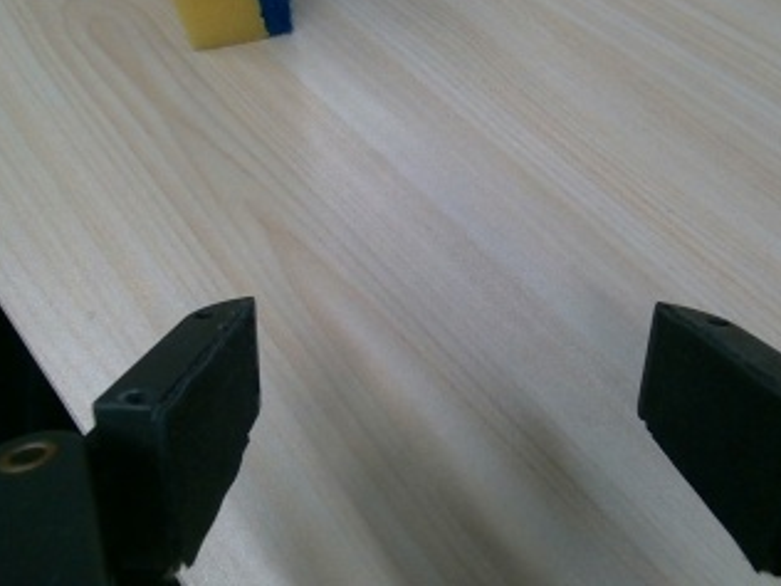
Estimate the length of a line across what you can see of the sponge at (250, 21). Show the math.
True size ≈ 3.2 cm
Edges: (184, 21), (290, 21)
Apparent size = 290 − 184 = 106 px
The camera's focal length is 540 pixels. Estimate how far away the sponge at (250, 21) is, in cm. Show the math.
Distance = focal length × true size ÷ apparent size = 540 × 3.2 ÷ 106 = 16.3 cm
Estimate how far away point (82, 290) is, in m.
0.14
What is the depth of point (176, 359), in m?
0.07
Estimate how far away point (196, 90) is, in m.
0.17
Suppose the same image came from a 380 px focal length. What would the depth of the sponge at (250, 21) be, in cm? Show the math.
Distance = focal length × true size ÷ apparent size = 380 × 3.2 ÷ 106 = 11.5 cm
